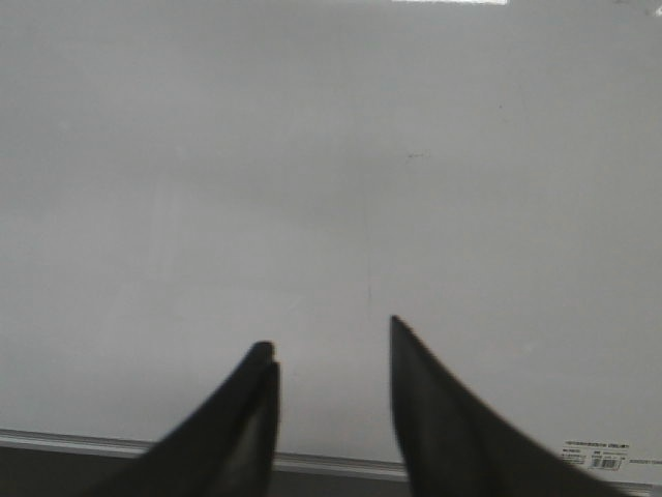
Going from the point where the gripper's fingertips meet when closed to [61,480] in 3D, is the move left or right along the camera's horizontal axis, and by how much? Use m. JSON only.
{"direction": "left", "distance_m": 0.036}

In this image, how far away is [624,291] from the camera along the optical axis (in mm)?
323

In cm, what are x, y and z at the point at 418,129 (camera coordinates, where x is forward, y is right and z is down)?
(29.0, 4.8, -6.1)

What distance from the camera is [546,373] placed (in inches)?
13.82

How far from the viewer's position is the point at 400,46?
27.2 cm

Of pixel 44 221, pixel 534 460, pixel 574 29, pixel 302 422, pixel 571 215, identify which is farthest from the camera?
pixel 302 422

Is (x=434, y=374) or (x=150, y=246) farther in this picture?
(x=150, y=246)

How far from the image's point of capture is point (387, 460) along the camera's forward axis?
38.7cm

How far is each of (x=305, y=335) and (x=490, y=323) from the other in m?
0.125

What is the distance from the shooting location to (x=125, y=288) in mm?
350

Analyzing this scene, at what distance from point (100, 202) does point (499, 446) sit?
0.309m

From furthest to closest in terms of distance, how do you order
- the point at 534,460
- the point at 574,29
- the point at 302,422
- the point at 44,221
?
the point at 302,422 > the point at 44,221 > the point at 574,29 > the point at 534,460

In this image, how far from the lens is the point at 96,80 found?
29.5 centimetres

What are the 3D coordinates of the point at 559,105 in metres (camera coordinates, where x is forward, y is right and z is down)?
(0.280, 0.123, -0.072)

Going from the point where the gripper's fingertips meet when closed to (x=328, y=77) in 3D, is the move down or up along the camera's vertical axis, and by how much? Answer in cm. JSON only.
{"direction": "up", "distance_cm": 12.1}

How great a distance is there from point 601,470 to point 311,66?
253 mm

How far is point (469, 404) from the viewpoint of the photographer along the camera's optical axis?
0.086m

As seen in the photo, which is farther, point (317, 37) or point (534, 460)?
point (317, 37)

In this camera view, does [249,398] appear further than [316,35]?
No

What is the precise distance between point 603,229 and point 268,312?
219 mm

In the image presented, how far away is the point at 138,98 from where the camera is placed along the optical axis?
29.6cm

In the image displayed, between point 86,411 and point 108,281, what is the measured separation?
118 millimetres

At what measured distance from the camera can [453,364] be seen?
13.87 inches

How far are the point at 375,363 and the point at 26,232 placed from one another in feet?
0.825

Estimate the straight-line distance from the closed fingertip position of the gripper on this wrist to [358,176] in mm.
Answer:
199

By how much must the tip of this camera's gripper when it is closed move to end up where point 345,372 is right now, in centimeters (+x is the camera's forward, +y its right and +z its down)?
(24.3, 0.7, 6.4)

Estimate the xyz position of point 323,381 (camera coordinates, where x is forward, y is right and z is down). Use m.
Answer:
(0.365, -0.008, 0.104)
